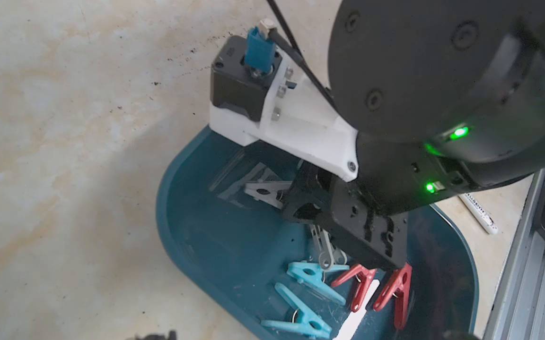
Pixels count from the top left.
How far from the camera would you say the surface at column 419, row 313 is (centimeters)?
I'd estimate 28.0 centimeters.
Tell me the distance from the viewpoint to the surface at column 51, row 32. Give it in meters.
Approximately 0.261 meters.
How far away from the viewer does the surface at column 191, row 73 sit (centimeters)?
29.4 centimeters.
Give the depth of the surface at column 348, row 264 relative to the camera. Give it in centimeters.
That's 27.8 centimeters.
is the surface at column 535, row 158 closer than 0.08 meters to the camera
nope
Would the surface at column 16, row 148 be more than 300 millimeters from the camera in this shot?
nope
